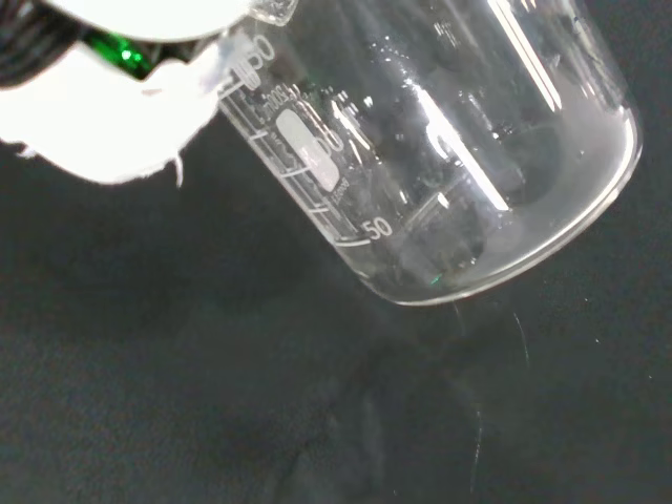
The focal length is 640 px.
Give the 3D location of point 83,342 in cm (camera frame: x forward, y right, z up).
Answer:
(26.2, -10.3, -3.6)

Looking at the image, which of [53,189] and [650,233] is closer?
[53,189]

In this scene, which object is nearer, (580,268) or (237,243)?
(237,243)

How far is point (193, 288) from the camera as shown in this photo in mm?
275

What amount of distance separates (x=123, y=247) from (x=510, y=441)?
0.206 m

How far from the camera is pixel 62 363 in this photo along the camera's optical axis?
259 millimetres

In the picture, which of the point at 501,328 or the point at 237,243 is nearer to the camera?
the point at 237,243

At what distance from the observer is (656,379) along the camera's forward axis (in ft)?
1.144

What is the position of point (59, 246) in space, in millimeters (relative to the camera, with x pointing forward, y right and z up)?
(260, -112, 3)

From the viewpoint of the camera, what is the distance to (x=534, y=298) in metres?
0.328

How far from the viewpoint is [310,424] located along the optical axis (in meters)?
0.289

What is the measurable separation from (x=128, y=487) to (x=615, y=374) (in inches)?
9.69

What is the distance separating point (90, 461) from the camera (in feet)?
0.857

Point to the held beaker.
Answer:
(440, 146)

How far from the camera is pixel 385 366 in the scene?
30.2 centimetres

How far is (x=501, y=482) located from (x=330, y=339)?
114 millimetres

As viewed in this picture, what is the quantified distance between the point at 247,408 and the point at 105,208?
0.104m

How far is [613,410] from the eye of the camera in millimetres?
340
